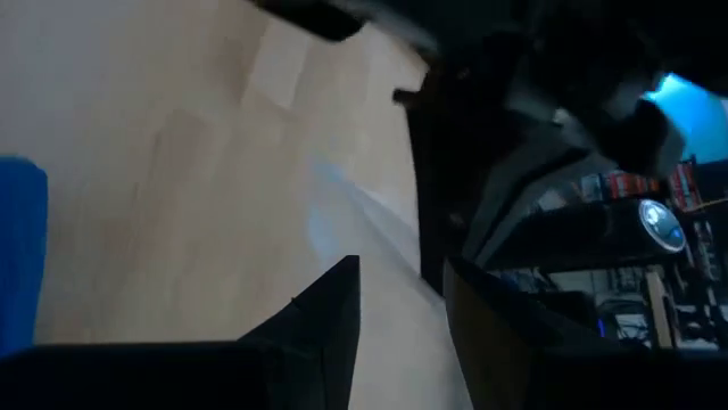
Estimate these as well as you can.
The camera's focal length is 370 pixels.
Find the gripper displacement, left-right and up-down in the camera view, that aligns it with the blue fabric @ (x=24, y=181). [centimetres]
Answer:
left by 17.9 cm, up by 0.4 cm
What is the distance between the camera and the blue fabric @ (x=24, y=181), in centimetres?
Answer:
18.1 cm
